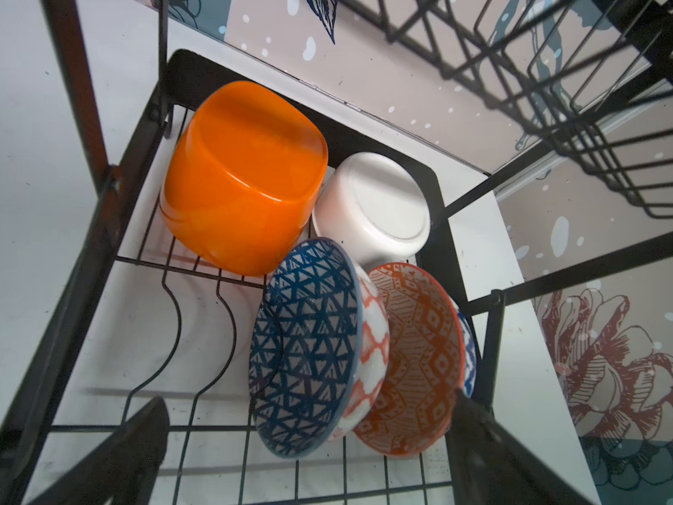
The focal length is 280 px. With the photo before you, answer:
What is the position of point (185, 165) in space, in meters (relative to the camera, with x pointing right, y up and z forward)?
(-0.090, 0.048, 0.160)

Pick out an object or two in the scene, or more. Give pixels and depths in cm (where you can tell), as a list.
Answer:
- white bowl [377,205]: 24.6 cm
- orange bowl [241,179]: 15.5 cm
- orange-red patterned bowl [416,359]
- blue patterned bowl [303,349]: 21.9 cm

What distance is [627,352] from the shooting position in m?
0.423

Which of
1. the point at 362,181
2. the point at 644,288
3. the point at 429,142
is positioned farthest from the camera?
the point at 429,142

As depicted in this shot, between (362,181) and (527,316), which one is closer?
(362,181)

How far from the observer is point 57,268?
0.565 feet

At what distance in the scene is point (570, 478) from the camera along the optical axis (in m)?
0.349

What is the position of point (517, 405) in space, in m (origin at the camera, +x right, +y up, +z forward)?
(0.208, -0.166, 0.352)

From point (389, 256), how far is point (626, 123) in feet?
1.640

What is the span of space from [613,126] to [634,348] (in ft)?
1.041

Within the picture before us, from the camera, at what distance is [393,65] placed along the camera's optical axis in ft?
1.410

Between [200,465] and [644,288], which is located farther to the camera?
[644,288]

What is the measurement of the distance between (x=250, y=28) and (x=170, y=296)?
1.163 feet

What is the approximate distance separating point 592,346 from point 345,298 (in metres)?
0.456

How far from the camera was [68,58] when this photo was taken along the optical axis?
67mm

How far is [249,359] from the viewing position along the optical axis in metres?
0.206

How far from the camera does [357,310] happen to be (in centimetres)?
13.3

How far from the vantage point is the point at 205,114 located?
0.514 ft
